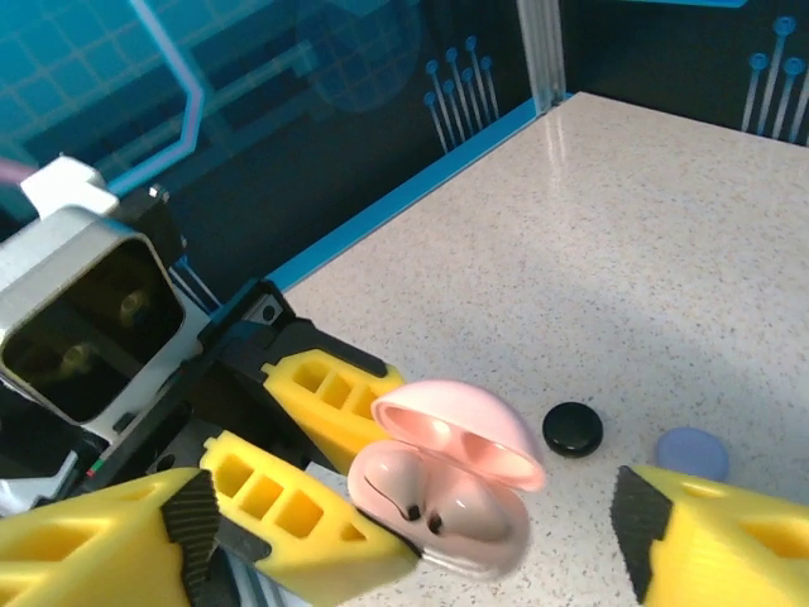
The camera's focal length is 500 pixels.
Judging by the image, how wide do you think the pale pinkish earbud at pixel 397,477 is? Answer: To fit around the pale pinkish earbud at pixel 397,477, the fingers should spread 1.6 centimetres.
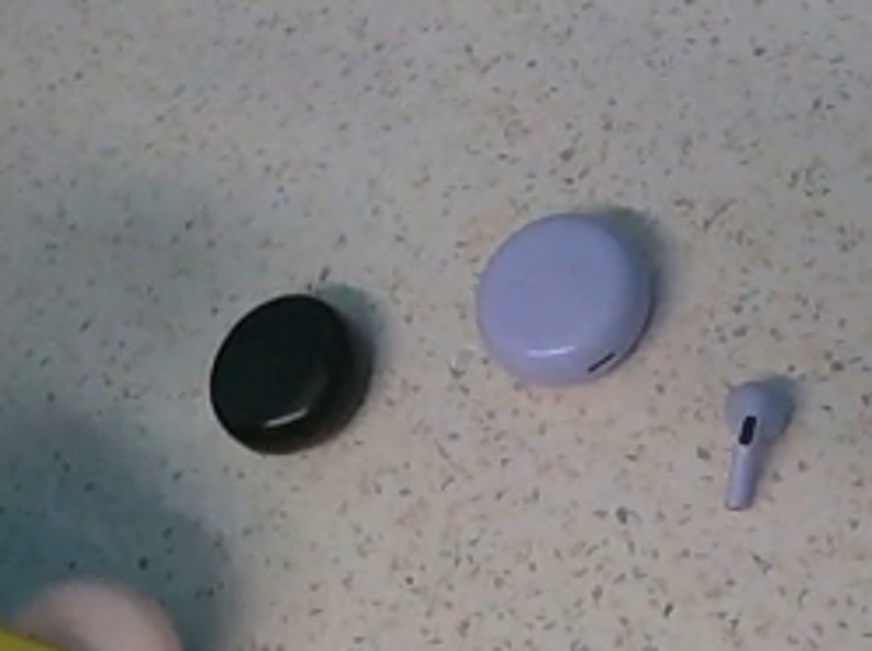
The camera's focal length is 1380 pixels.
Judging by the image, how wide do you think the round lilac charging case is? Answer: To fit around the round lilac charging case, the fingers should spread 4.9 centimetres.
